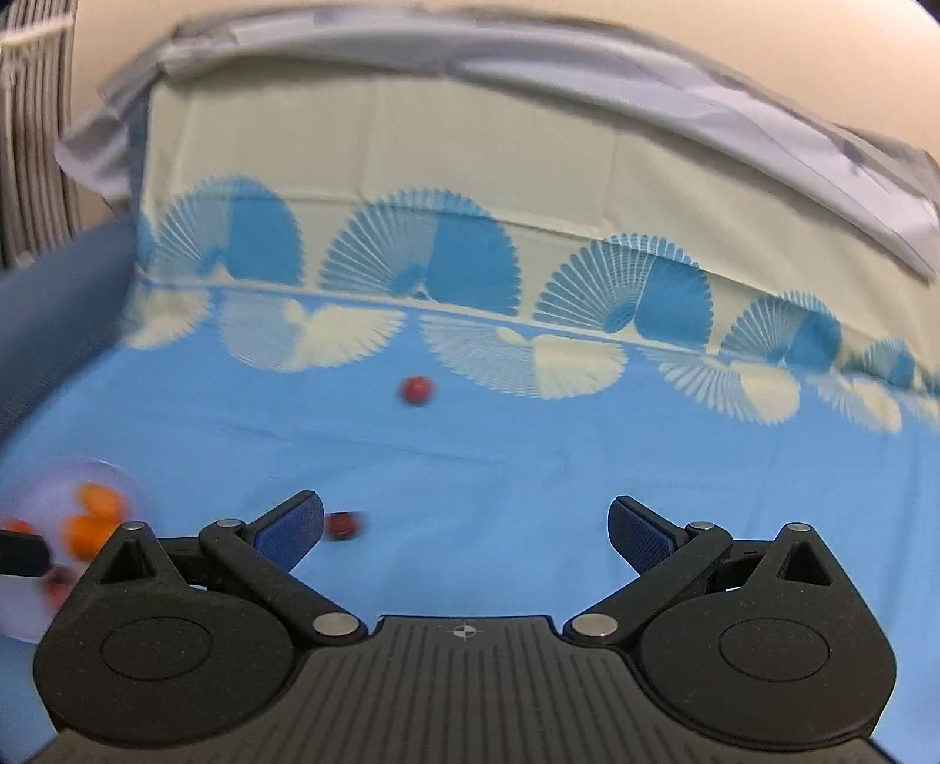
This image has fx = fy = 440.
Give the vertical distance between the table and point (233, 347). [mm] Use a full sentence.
Measured up from the table, point (233, 347) is at 0 millimeters.
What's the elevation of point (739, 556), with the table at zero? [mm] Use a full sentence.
Point (739, 556) is 206 millimeters above the table.
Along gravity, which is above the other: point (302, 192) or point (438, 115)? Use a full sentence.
The one that's higher is point (438, 115).
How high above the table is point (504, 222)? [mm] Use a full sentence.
Measured up from the table, point (504, 222) is at 137 millimeters.
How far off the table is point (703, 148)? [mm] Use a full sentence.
Relative to the table, the height of point (703, 148) is 289 millimeters.
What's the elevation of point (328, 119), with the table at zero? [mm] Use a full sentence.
Point (328, 119) is 270 millimeters above the table.
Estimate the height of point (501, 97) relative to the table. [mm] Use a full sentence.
Measured up from the table, point (501, 97) is at 305 millimeters.
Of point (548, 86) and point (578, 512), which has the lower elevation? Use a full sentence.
The one that's lower is point (578, 512).
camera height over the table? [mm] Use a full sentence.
The lens's height over the table is 276 millimeters.
